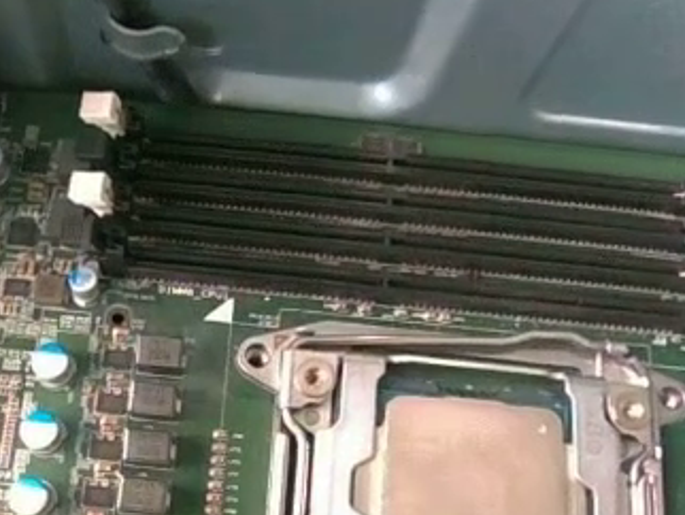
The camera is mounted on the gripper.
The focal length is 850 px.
Query: Determine the distance from the surface at (x=626, y=186) to the surface at (x=252, y=45).
Result: 9.5cm
Query: What's the camera depth reading for the surface at (x=252, y=45)?
Result: 19.8cm
Query: If I'm looking through this camera, how far away is the surface at (x=443, y=435)?
Result: 18.1cm
Query: please estimate depth for the surface at (x=383, y=356)
Result: 18.8cm
Query: Distance of the surface at (x=626, y=186) from the lens?
Result: 21.5cm
Query: What's the length of the vector from the surface at (x=292, y=111) to the surface at (x=600, y=341)?
Result: 9.1cm
